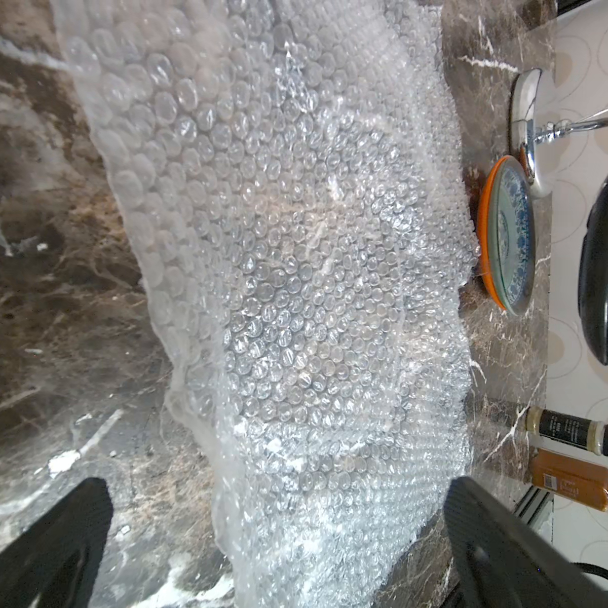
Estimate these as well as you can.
**Question:** Can you tell how far the bubble wrap located at <274, 123> is from the camera?
Options: 17.5 centimetres | 9.7 centimetres
**Answer:** 17.5 centimetres

**Question:** How far should the fingers shift up or down, in the wrist frame, to be in line with the bubble wrap located at <274, 123>?
Options: 8.7 centimetres down | 8.7 centimetres up
**Answer:** 8.7 centimetres up

